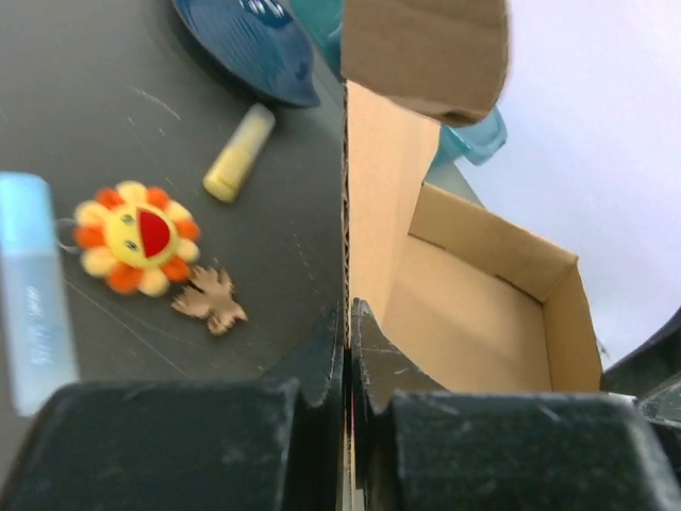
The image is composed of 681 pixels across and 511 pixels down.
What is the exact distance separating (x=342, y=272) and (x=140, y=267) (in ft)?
0.565

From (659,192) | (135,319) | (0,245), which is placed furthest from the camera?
(659,192)

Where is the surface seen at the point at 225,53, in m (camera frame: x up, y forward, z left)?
(0.180, 0.368, 0.108)

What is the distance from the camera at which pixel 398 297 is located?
1.288ft

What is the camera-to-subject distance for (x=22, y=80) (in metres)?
0.249

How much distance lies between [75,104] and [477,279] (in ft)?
1.303

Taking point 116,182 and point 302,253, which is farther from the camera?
point 302,253

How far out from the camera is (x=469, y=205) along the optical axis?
16.88 inches

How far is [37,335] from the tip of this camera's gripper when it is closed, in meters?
0.145

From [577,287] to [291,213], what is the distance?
0.989 ft

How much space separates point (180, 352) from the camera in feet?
0.782

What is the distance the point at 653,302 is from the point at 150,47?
74.5 cm

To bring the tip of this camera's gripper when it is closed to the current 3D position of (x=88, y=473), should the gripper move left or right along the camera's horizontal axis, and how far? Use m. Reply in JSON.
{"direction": "left", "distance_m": 0.020}

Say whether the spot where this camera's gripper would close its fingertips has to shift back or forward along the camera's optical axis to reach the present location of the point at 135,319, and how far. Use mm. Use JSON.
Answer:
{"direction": "forward", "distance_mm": 81}

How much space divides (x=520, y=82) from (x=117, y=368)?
25.30 inches

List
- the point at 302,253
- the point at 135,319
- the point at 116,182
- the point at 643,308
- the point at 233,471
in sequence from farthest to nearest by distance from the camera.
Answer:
1. the point at 643,308
2. the point at 302,253
3. the point at 116,182
4. the point at 135,319
5. the point at 233,471

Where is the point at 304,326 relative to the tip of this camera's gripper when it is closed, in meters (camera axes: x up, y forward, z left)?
(-0.033, 0.159, 0.031)

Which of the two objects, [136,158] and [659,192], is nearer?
[136,158]

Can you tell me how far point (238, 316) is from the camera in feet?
0.884

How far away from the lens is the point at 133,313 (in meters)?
0.231

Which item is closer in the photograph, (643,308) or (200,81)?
(200,81)

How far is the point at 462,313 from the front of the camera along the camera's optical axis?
0.420 metres

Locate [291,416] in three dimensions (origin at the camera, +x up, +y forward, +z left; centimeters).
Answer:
(-1.3, 3.4, 0.4)

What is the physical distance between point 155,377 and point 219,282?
7.2 cm

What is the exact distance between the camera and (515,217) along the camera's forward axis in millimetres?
695

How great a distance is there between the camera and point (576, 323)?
0.406 m

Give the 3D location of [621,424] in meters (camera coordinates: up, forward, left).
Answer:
(-0.013, 0.032, -0.021)
